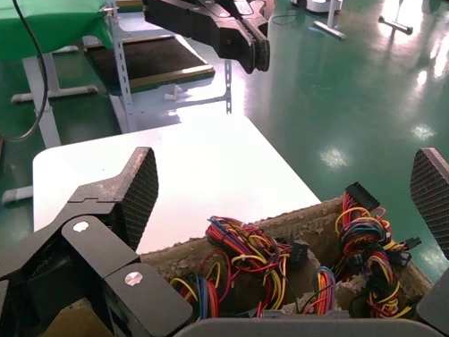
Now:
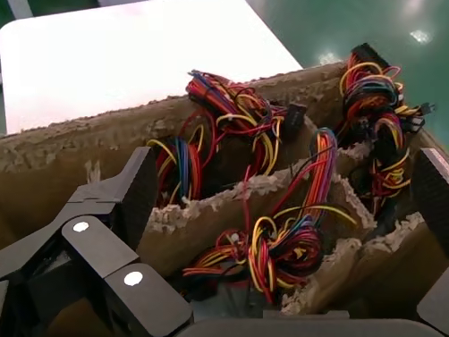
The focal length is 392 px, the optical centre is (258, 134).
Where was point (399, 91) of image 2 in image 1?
[386, 229]
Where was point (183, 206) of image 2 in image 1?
out of view
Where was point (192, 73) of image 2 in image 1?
[211, 220]
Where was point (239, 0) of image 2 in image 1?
[246, 123]
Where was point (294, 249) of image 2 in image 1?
out of view
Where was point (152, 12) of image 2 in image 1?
[169, 137]
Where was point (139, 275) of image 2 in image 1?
on the gripper
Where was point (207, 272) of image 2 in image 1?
out of view
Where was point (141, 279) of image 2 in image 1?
on the gripper
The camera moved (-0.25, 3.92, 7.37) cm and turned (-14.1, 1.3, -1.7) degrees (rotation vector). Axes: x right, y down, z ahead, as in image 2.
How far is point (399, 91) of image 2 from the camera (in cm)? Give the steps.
Match in image 1: (386, 229)
Lens distortion: small
With the camera's turn undone = (386, 229) rotated by (14.1, -1.3, 1.7) degrees = (371, 134)
Parallax in y = 134 - 91 = 43 px
Pixels from centre = 134 - 134 = 0 px
Depth = (focal length * move down - pixels from centre * move ahead) / parallax = (392 * 3.92 - 0 * 7.37) / 43 = (1536.64 - 0) / 43 = 1536.64 / 43 = 35.7 cm
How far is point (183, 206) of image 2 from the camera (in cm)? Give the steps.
Match in image 1: out of view, so can't triangulate
Estimated depth ~ 30.9 cm
